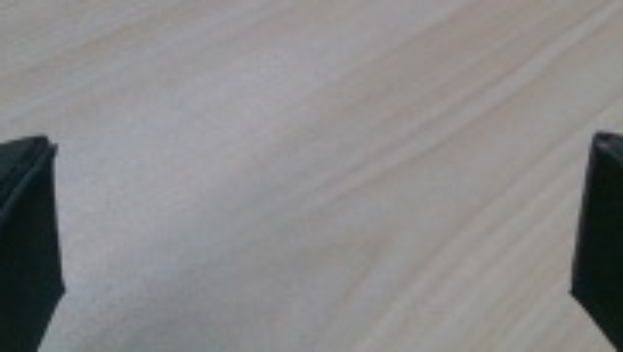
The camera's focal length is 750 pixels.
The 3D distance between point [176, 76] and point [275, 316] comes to 2 inches.
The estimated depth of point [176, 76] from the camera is 7 inches.
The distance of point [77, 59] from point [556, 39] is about 5 inches.
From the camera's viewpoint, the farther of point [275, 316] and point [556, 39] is point [556, 39].
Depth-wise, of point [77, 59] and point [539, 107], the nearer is point [77, 59].
